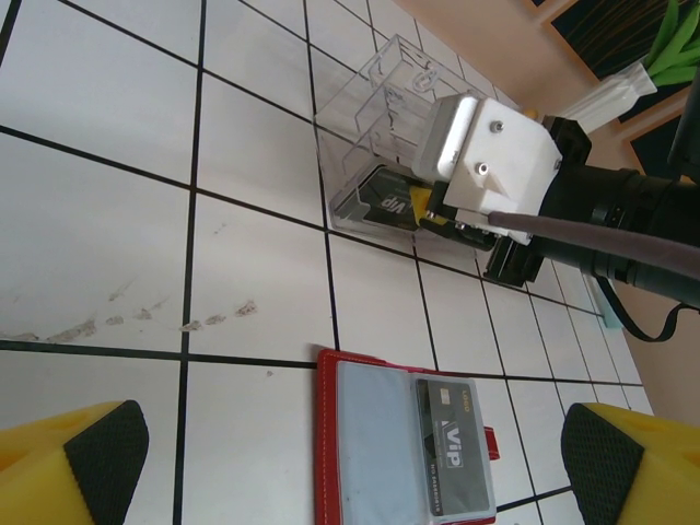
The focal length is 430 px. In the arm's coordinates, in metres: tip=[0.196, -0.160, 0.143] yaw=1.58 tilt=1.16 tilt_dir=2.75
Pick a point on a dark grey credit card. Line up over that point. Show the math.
Dark grey credit card: at (457, 491)
Where the gripper would land: (138, 471)
Offset right in the picture ≈ 0.200 m
Offset up in the picture ≈ 0.001 m
Picture right, in the arm's axes = (cos(yaw), sin(yaw)) = (cos(1.58), sin(1.58)) = (-0.009, 1.000)
Picture up, in the arm's axes = (-sin(yaw), cos(yaw)) = (-1.000, -0.009)
Move = offset right × picture right + offset up × picture up = 0.200 × (-0.009, 1.000) + 0.001 × (-1.000, -0.009) = (-0.003, 0.200) m
Target = tip + move = (0.196, -0.160) + (-0.003, 0.200) = (0.193, 0.040) m
Length of the move = √((-0.003)² + 0.200²) = 0.200 m
Lined up before moving (within 0.02 m)? 0.200 ≥ 0.02, so no
